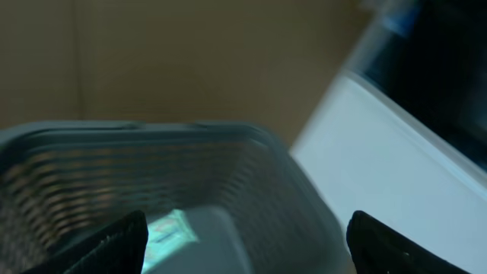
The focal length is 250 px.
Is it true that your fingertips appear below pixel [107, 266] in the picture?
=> No
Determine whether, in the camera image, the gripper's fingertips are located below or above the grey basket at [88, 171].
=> Below
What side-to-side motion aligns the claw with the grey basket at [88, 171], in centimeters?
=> Left: 24.2 cm
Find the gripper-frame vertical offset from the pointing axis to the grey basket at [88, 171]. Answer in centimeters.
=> Down: 14.3 cm
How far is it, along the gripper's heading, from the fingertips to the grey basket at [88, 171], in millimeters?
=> 245 mm
